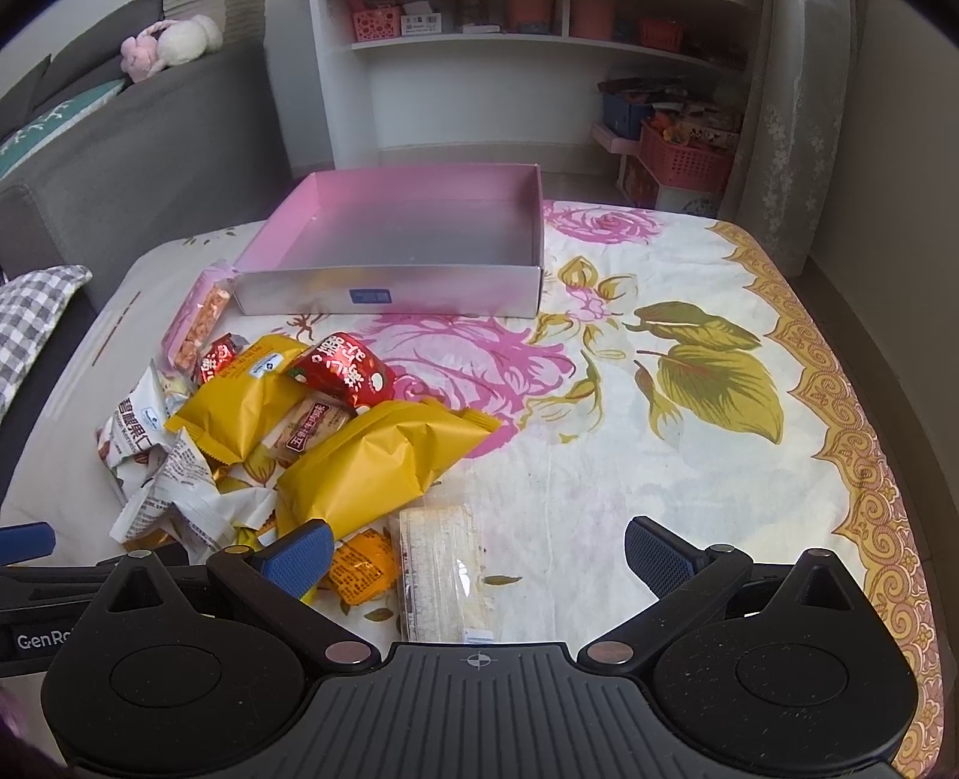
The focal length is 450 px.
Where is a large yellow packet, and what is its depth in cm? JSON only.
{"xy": [388, 455], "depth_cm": 21.3}
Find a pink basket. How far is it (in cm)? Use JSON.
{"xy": [677, 166], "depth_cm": 80.6}
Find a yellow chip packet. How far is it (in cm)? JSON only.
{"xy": [238, 407], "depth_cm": 23.5}
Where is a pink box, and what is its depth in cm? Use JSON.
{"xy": [418, 239], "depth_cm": 40.4}
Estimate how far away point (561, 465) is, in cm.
26.0
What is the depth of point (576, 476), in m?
0.256
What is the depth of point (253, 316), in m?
0.350
